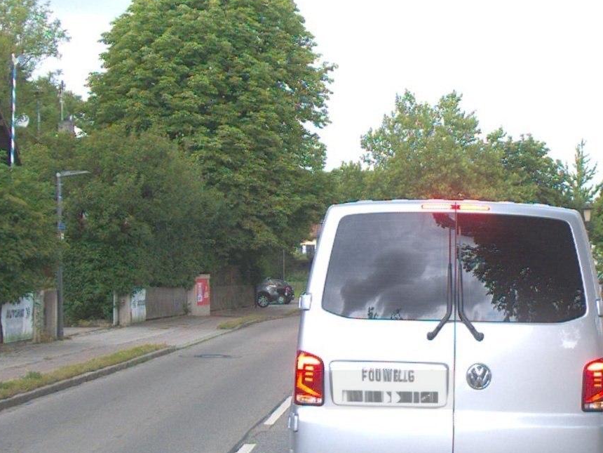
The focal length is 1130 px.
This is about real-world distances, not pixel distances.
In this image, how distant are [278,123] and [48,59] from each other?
1009cm

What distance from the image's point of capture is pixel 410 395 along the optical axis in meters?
6.04

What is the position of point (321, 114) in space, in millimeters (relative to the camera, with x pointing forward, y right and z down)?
(51299, 914, -4797)

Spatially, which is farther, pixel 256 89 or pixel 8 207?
pixel 256 89

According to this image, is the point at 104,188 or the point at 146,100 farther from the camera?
the point at 146,100

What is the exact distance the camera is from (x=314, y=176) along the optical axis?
160 feet

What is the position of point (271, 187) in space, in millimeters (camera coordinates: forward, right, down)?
(47303, -1203, -1530)

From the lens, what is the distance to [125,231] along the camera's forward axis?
34.7 metres

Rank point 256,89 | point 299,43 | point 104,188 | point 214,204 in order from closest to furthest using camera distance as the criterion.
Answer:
point 104,188, point 214,204, point 256,89, point 299,43

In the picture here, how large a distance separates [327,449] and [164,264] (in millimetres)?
33801

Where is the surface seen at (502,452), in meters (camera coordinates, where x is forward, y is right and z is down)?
(5.93, 1.07, 1.15)

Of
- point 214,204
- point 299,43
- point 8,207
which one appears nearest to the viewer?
point 8,207

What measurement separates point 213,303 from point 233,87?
8656 millimetres

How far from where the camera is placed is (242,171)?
4626 centimetres

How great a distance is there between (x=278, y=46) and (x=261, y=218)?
748 centimetres

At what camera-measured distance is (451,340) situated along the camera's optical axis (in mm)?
6022

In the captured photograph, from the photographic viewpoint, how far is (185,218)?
3930 cm

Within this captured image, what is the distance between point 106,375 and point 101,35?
3496 centimetres

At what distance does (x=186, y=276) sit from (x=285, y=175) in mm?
7112

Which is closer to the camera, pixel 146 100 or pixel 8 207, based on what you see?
pixel 8 207

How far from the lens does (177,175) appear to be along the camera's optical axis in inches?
1367

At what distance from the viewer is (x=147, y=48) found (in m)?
48.1

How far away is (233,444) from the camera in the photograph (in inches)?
421
